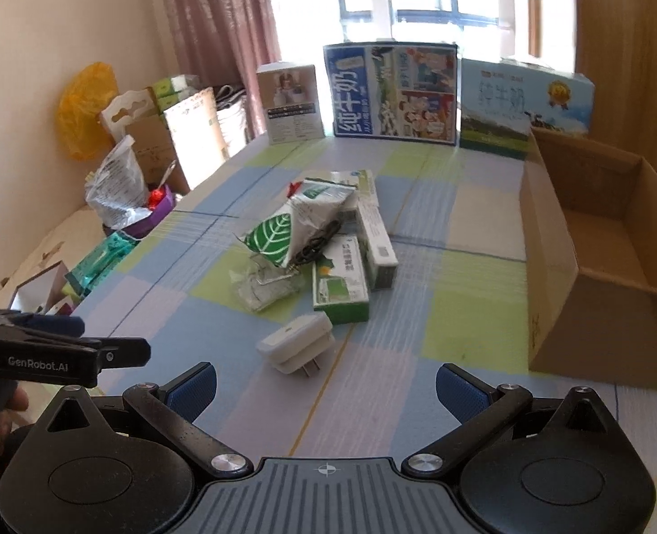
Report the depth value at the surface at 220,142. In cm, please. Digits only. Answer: 148.6
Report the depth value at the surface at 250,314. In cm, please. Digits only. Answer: 37.6
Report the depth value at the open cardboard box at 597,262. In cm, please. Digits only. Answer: 36.1
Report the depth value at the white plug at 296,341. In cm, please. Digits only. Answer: 27.0
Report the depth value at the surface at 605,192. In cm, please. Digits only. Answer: 39.9
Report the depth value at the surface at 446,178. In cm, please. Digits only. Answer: 55.7
